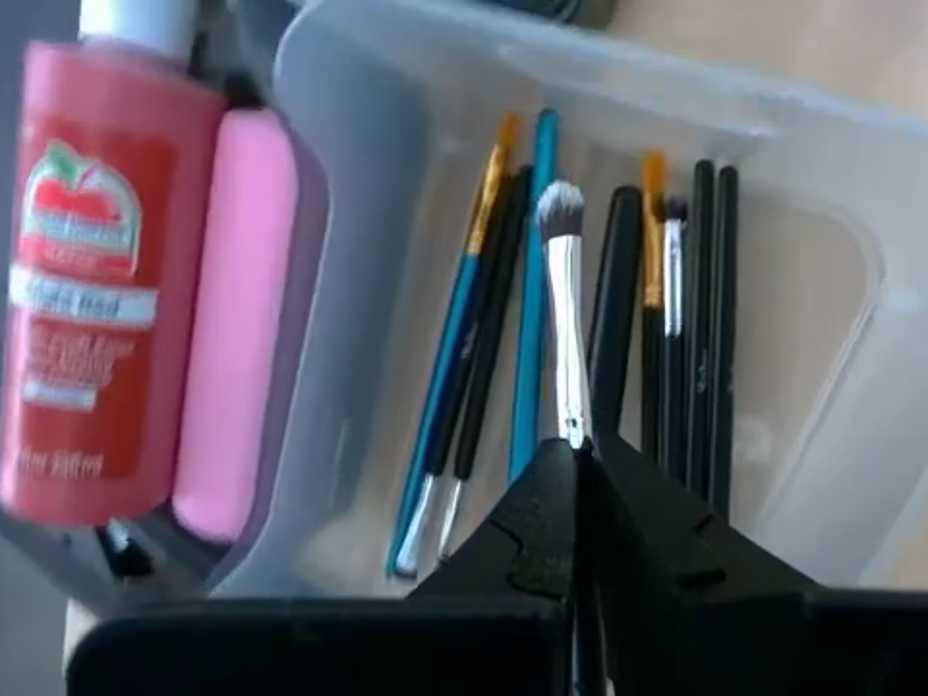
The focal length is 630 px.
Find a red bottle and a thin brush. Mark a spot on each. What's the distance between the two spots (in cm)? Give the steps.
Red bottle: pixel (95, 254), depth ≈ 16.8 cm
Thin brush: pixel (567, 312), depth ≈ 12.8 cm
Offset in the image plane ≈ 12.5 cm
Depth offset = 16.8 - 12.8 = 4.0 cm
Total distance = √(offset in the image plane² + depth offset²) = √(12.5² + 4.0²) = 13.1 cm
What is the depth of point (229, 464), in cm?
19.8
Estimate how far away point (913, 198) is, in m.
0.152
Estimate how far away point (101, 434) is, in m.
0.183
